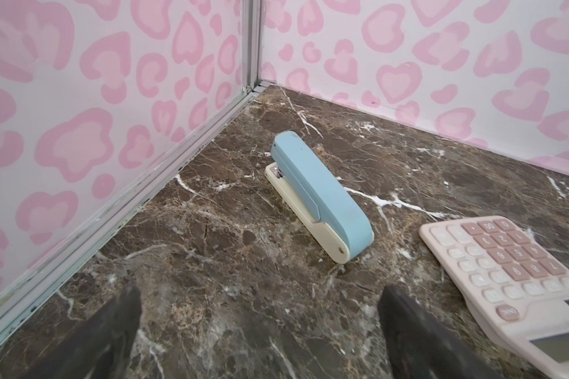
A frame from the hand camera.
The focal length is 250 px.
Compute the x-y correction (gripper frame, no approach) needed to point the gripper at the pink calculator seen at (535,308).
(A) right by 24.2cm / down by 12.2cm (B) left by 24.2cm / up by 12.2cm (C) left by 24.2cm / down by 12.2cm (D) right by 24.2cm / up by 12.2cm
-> A
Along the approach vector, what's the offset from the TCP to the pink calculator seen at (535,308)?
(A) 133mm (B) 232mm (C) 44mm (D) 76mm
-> D
